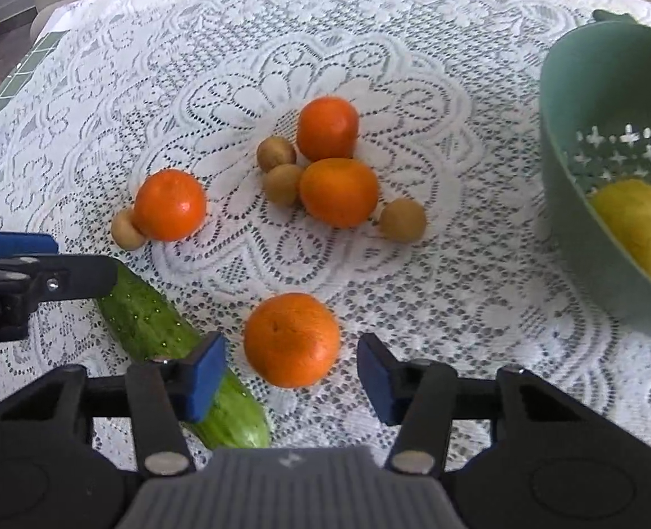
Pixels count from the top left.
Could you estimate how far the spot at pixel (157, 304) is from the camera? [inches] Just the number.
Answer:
8.4
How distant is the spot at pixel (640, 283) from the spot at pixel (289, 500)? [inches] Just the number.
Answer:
6.0
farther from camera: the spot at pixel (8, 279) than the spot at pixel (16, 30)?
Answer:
nope
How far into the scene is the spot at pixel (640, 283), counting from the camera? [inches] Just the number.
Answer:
5.1
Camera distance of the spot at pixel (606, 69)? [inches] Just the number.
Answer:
7.9
